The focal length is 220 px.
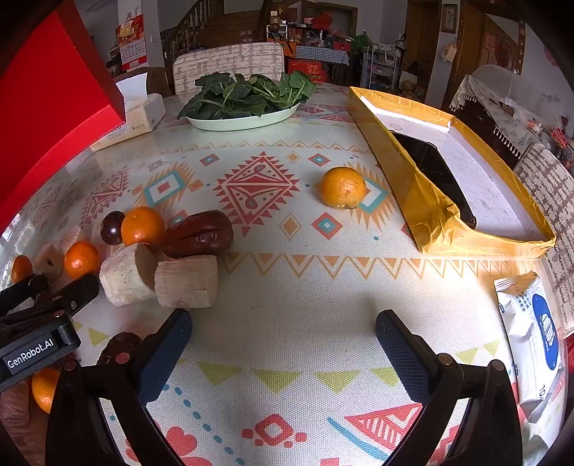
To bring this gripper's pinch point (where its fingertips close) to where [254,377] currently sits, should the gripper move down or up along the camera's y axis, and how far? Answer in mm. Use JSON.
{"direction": "down", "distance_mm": 29}

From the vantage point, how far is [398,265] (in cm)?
13.6

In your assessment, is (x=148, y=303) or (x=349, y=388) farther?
(x=148, y=303)

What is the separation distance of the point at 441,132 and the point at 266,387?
0.470m

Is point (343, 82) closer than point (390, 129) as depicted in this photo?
No

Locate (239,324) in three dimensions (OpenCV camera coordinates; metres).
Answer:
(-0.024, 0.042, 0.114)

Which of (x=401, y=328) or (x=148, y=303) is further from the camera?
(x=148, y=303)

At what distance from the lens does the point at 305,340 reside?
109 millimetres

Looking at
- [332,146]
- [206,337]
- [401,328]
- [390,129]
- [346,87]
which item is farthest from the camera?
[346,87]

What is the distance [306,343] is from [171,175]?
0.200 metres

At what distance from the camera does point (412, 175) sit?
0.135 metres

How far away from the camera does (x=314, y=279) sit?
130 mm

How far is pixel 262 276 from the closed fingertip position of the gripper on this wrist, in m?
0.024

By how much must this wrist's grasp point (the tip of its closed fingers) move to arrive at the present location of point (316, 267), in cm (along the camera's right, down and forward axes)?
(2.0, -2.4, 0.6)

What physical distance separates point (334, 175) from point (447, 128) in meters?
0.377

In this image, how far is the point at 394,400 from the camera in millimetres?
85

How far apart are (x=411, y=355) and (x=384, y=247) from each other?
0.295 ft

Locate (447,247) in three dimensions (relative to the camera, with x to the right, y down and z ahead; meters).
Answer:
(0.111, 0.000, 0.119)

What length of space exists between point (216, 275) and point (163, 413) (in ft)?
0.283

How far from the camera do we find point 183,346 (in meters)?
0.095

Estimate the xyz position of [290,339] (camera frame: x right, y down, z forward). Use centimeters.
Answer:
(0.4, 4.9, 10.9)

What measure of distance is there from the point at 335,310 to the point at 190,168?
0.192m

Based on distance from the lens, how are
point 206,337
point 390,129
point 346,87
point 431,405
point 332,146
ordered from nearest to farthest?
point 431,405 → point 206,337 → point 332,146 → point 390,129 → point 346,87

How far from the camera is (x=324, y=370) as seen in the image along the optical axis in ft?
0.324

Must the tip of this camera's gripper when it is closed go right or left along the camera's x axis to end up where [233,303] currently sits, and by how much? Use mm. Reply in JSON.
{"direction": "left", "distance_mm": 30}

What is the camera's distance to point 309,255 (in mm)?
141

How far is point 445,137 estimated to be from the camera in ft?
0.935
